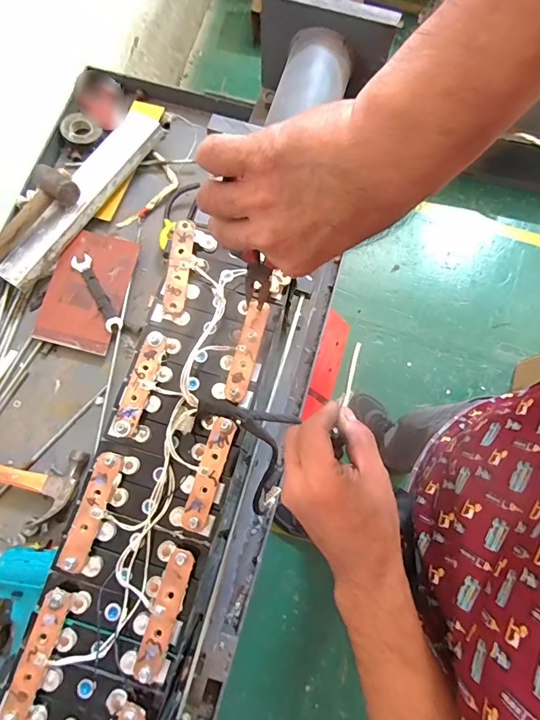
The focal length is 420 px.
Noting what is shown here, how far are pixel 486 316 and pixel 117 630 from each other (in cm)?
152.5

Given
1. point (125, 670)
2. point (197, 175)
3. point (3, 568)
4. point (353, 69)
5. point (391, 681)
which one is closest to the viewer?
point (391, 681)

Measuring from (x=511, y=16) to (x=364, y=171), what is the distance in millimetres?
81

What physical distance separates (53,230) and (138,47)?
4.296 ft

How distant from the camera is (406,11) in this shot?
1.952 metres

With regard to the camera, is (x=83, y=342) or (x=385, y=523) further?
(x=83, y=342)

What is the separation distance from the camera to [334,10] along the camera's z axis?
0.590 meters

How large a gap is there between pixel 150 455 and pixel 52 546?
0.375 metres

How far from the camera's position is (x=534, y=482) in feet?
0.885

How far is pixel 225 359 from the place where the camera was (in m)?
0.430

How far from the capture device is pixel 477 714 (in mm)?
220

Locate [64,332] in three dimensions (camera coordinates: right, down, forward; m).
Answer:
(-0.356, -0.048, 0.728)

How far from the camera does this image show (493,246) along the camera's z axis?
1.584 metres

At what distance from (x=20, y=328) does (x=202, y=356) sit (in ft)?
1.582

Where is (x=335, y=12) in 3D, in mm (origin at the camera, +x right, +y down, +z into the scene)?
(92, -491, 591)

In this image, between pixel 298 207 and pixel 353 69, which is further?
pixel 353 69

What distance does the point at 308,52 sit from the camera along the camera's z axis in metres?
0.600

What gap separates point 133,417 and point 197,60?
1872mm

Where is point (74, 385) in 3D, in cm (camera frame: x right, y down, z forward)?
(-33.7, 4.4, 72.4)

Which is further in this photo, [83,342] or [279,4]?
[83,342]

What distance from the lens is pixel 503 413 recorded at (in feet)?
1.055

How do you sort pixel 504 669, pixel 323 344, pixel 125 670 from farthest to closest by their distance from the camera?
pixel 323 344, pixel 125 670, pixel 504 669

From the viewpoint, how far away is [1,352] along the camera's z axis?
729 millimetres
